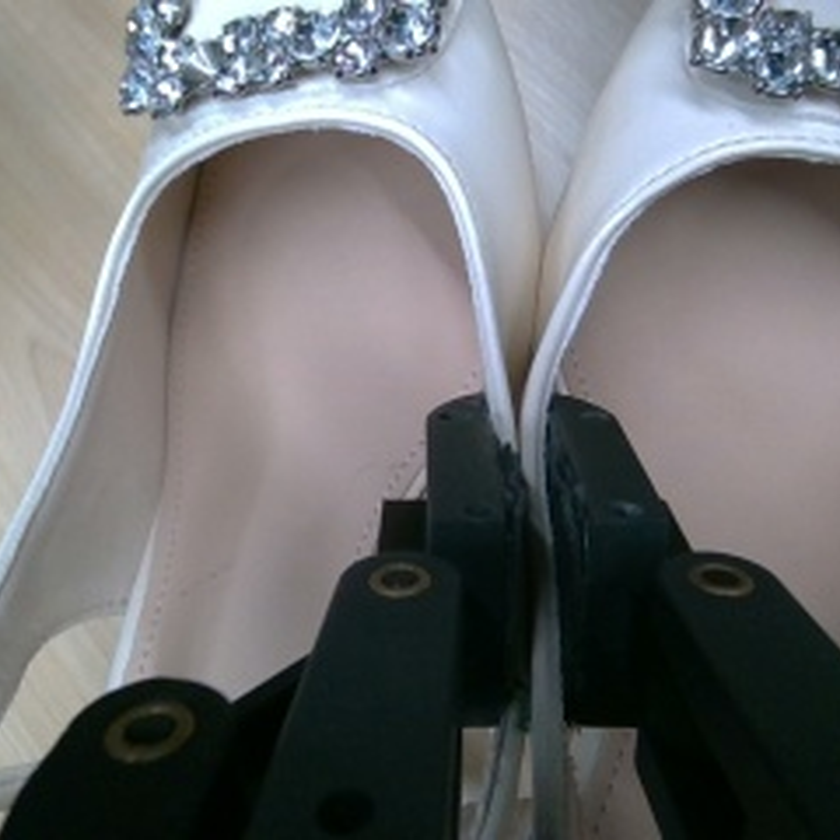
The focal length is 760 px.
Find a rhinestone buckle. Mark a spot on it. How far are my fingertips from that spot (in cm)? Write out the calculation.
Where the fingertips would meet: at (513, 463), depth: about 11.2 cm
Rhinestone buckle: at (281, 43), depth: about 10.1 cm
Forward = object depth - fingertip depth = 10.1 - 11.2 = -1.1 cm
Right of the fingertips: about -3.2 cm
Down from the fingertips: about -5.6 cm
Straight-line distance = sqrt(forward^2 + right^2 + down^2) = sqrt((-1.1)^2 + (-3.2)^2 + (-5.6)^2) = 6.5 cm
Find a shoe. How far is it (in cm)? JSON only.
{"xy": [313, 302], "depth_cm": 13.6}
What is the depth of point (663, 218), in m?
0.132
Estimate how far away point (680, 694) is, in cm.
6.8
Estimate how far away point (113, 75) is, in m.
0.211
